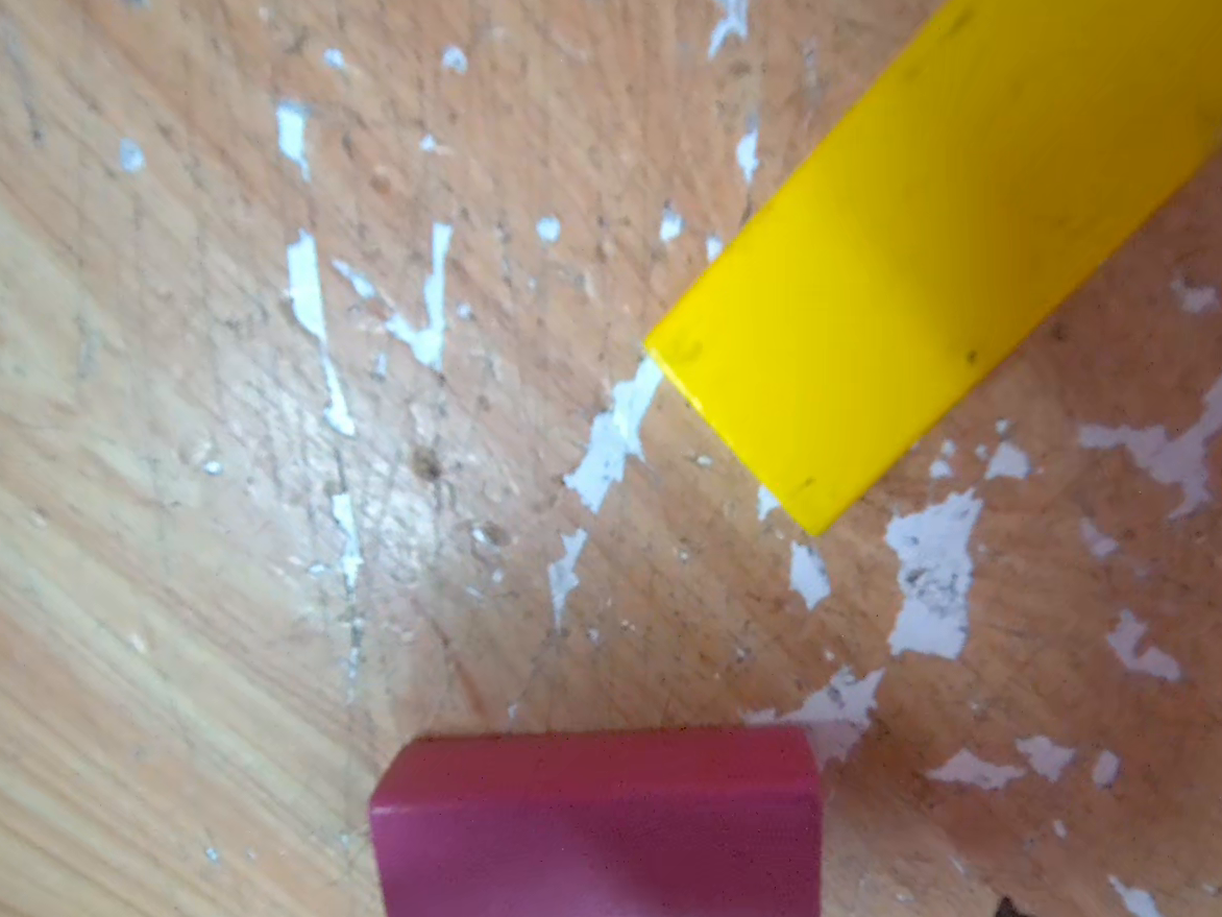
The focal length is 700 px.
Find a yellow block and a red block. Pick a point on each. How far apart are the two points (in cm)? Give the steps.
Yellow block: at (1095, 64), depth ~ 7.0 cm
Red block: at (615, 850), depth ~ 9.3 cm
Offset across the image ~ 9.6 cm
Depth offset = 9.3 - 7.0 = 2.3 cm
Total distance = sqrt(offset across the image**2 + depth offset**2) = sqrt(9.6**2 + 2.3**2) = 9.9 cm
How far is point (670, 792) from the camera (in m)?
0.091
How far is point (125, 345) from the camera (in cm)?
9.0
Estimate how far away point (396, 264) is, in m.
0.088
